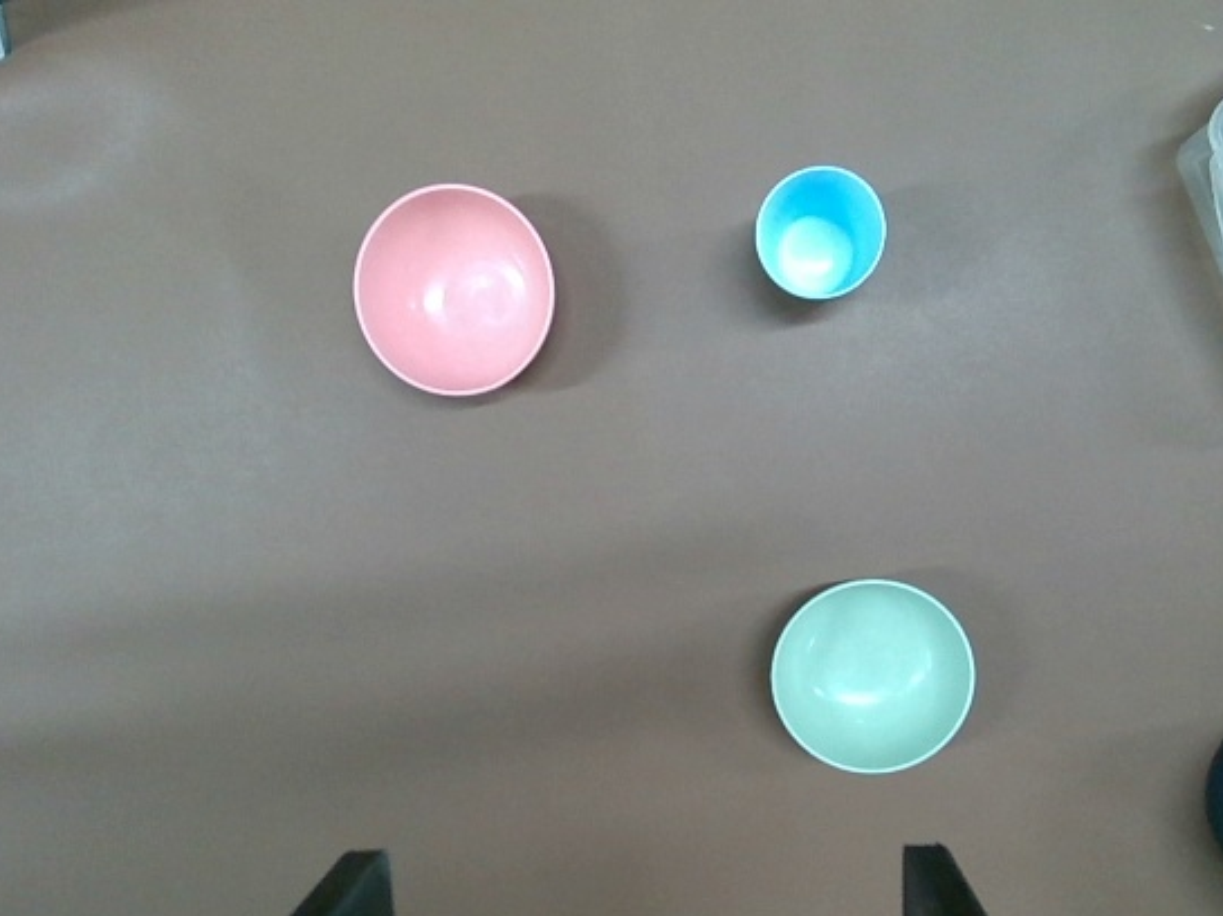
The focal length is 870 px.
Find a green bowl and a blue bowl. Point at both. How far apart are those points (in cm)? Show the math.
Green bowl: at (874, 667), depth ~ 62.8 cm
Blue bowl: at (820, 223), depth ~ 58.3 cm
Difference across the image ~ 30.9 cm
Depth difference = 62.8 - 58.3 = 4.5 cm
Straight-line distance = sqrt(difference across the image**2 + depth difference**2) = sqrt(30.9**2 + 4.5**2) = 31.2 cm
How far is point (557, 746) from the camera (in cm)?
65.9
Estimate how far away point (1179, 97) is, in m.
0.558
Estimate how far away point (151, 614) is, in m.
0.669
